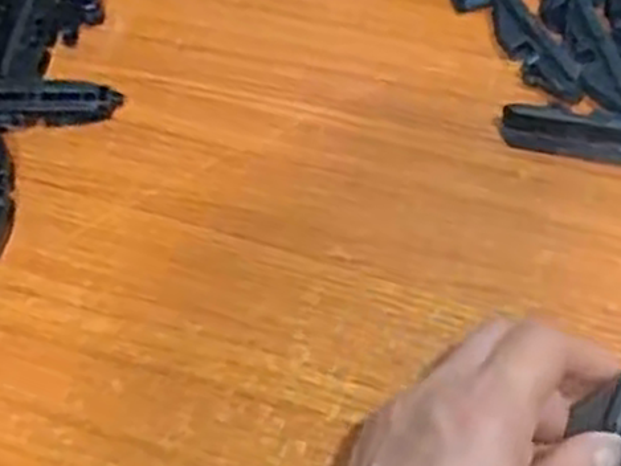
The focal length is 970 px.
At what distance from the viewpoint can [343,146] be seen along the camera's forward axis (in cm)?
48.6

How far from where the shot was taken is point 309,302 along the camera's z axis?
1.445 ft

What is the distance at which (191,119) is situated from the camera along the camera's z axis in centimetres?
51.1

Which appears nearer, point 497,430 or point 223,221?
point 497,430

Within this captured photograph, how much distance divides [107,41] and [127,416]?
0.231m

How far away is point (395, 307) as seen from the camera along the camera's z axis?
0.440m

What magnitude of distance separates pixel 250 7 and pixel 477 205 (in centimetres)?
18.1

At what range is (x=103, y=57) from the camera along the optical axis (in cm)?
55.0

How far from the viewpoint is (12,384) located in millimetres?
443

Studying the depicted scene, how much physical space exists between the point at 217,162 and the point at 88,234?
2.85 inches

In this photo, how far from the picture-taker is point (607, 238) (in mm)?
443

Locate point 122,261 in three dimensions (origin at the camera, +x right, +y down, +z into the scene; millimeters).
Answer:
(-89, 14, 469)

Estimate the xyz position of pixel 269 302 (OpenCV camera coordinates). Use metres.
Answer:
(-0.018, 0.031, 0.440)

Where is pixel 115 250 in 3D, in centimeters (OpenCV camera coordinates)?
(-9.3, 0.9, 47.4)

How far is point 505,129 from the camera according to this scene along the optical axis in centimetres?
48.0

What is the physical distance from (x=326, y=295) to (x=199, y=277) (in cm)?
6.0

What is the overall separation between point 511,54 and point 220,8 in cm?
16.6

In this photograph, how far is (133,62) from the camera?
53.8 cm

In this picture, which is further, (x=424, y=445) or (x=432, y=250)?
(x=432, y=250)

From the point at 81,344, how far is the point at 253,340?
0.080 m
